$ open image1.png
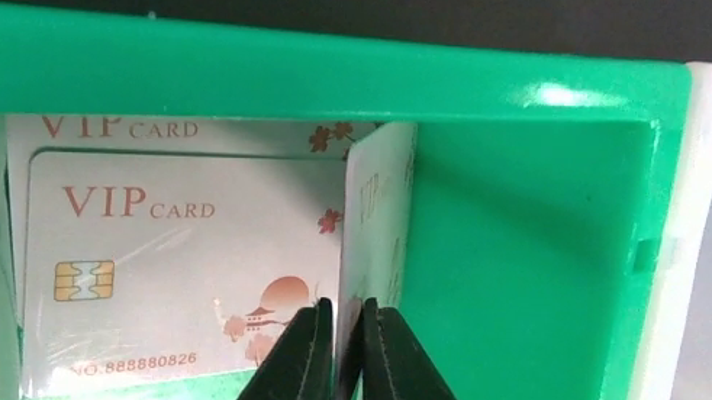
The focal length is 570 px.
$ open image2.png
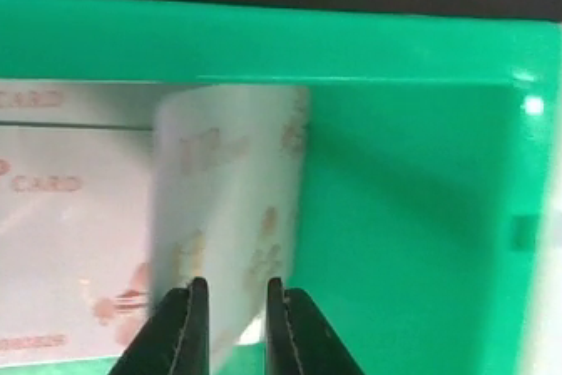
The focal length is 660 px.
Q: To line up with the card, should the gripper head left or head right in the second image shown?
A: left
